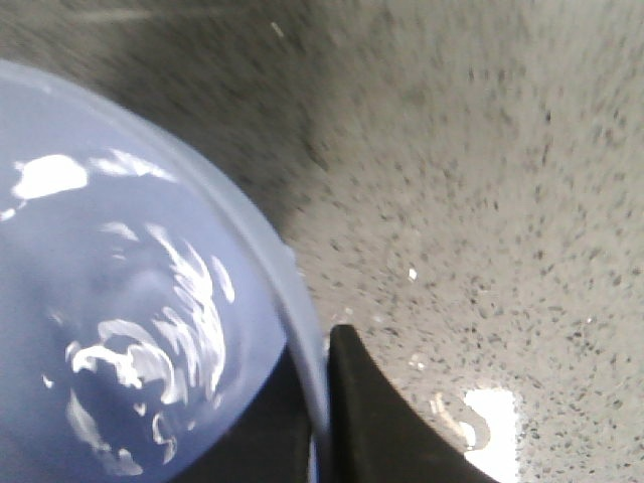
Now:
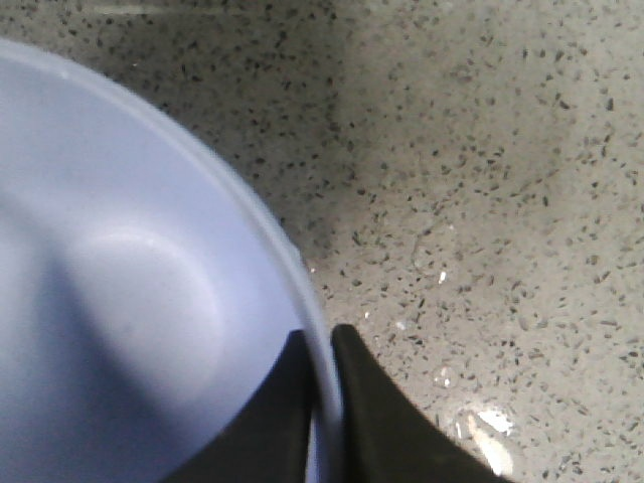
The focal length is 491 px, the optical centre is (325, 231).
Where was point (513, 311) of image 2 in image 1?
[473, 302]
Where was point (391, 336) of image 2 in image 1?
[370, 328]
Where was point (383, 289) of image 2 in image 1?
[361, 288]
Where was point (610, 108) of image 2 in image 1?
[548, 120]
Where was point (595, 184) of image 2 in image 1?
[538, 188]
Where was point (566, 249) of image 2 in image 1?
[515, 246]
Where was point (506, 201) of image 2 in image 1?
[462, 207]
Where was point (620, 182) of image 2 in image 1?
[560, 185]
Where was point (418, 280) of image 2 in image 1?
[390, 279]
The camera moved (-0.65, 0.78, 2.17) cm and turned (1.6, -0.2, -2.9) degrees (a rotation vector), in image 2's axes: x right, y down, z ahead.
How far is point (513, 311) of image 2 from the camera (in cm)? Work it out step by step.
Match in image 1: (473, 302)
Lens distortion: small
Corrected for the turn = (473, 302) rotated by (-1.6, 0.2, 2.9) degrees = (471, 324)
Disparity in x = 471 − 513 = -42 px
Pixels from centre = 471 − 325 = 146 px
Depth = (focal length × move right − pixels from centre × move ahead) ÷ disparity = (491 × (-0.65) − 146 × 2.17) ÷ (-42) = (-319.15 − 316.82) ÷ (-42) = -635.97 ÷ (-42) = 15.1 cm
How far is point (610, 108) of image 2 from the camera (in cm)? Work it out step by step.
Match in image 1: (548, 120)
Lens distortion: small
Corrected for the turn = (548, 120) rotated by (-1.6, 0.2, 2.9) degrees = (554, 146)
Disparity in x = 554 − 610 = -56 px
Pixels from centre = 554 − 325 = 229 px
Depth = (focal length × move right − pixels from centre × move ahead) ÷ disparity = (491 × (-0.65) − 229 × 2.17) ÷ (-56) = (-319.15 − 496.93) ÷ (-56) = -816.08 ÷ (-56) = 14.6 cm
